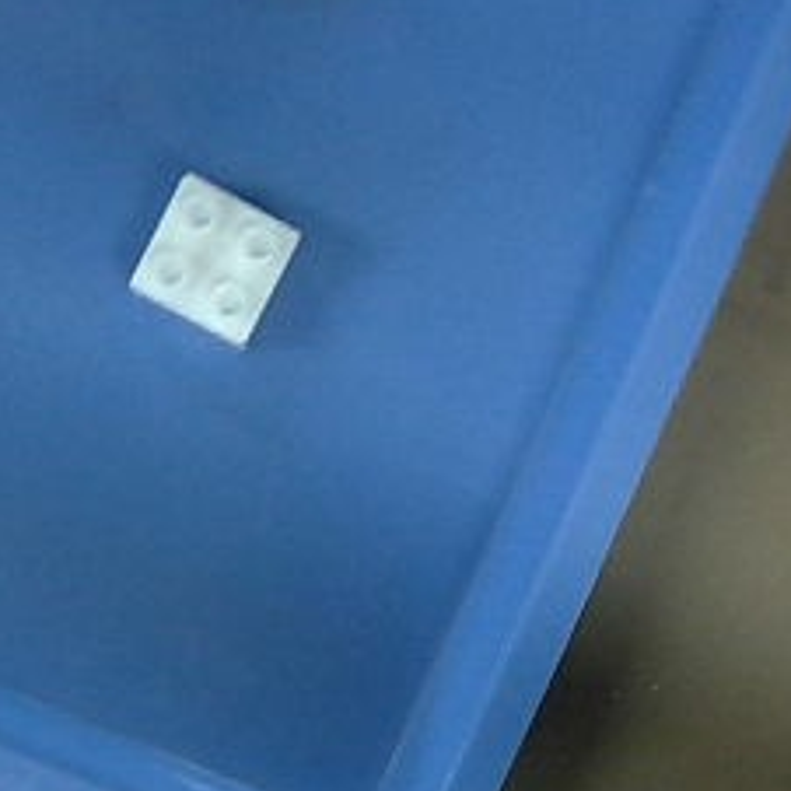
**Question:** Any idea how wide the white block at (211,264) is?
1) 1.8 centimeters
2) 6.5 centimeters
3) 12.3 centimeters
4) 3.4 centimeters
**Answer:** 4)

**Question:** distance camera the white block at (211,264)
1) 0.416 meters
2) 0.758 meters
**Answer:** 1)

